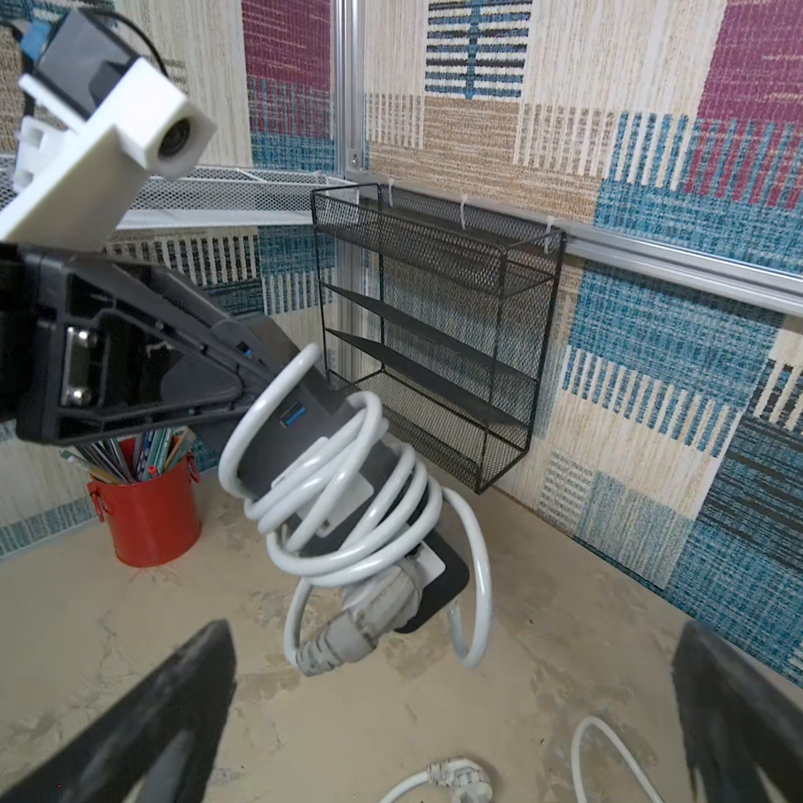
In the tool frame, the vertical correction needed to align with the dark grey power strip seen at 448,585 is 78mm down.
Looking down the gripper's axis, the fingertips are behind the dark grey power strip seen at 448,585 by 88mm.
